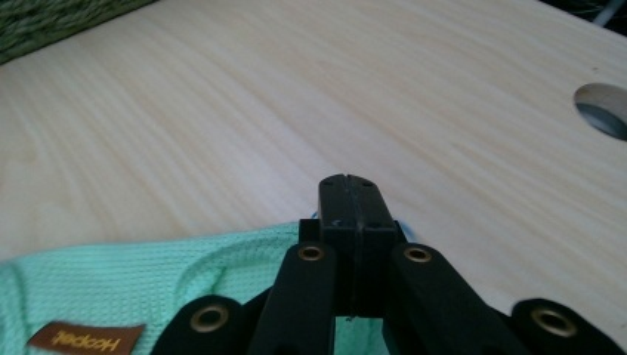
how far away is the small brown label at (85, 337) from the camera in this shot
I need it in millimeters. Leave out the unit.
116
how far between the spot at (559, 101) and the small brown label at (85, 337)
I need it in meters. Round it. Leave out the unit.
0.27
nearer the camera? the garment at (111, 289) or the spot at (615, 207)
garment at (111, 289)
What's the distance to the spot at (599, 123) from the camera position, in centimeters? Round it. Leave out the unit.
20
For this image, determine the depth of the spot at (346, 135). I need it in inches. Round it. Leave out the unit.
7
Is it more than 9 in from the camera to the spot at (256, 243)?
No.
